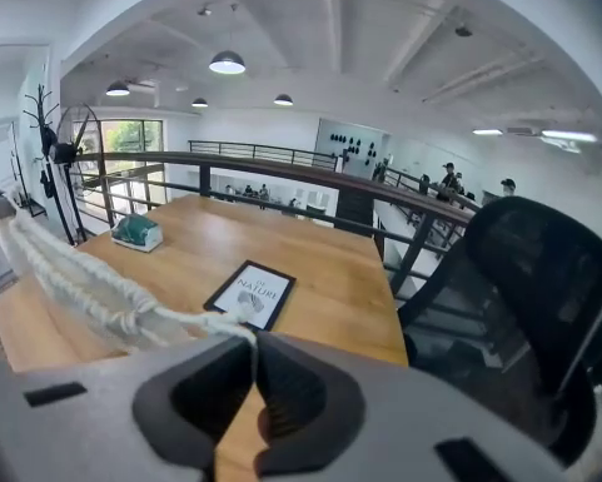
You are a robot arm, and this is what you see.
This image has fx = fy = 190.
- camera depth of pixel [407, 199]: 0.88 m
- camera depth of pixel [250, 113]: 5.36 m
- camera depth of pixel [322, 163]: 6.13 m
- camera depth of pixel [244, 88]: 4.78 m
- camera depth of pixel [361, 89]: 4.57 m
- camera depth of pixel [303, 149]: 5.87 m
- pixel [381, 322] range from camera: 0.45 m
